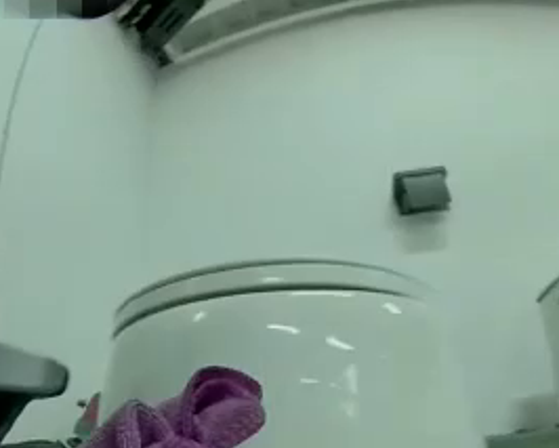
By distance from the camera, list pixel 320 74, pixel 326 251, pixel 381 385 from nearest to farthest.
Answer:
pixel 381 385
pixel 326 251
pixel 320 74

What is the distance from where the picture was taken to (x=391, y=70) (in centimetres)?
164.9

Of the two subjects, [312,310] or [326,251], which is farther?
[326,251]

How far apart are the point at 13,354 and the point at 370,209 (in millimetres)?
1186

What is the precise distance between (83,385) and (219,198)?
3.095 ft

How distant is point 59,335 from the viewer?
748 mm

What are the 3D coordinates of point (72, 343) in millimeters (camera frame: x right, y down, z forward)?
(-627, 348, 786)

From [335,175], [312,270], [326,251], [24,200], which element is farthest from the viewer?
[335,175]

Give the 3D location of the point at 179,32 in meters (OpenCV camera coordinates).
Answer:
(-0.591, -1.376, 2.162)

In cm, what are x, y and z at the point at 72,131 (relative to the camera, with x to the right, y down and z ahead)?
(-77.5, -42.1, 112.1)

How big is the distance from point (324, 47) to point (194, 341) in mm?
2062

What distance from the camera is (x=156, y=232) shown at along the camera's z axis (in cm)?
138.5

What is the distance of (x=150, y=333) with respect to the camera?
0.558 feet

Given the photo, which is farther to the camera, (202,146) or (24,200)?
(202,146)

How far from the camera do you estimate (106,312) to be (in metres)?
0.993

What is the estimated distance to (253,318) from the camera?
0.161m

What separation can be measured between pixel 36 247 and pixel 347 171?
1146mm

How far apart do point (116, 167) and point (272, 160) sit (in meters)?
0.690

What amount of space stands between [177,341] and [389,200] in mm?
1158

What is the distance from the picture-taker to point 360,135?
1.432 metres

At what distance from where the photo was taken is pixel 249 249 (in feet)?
4.005

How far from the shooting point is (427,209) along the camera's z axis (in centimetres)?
110.7

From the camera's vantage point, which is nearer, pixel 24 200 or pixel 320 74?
pixel 24 200
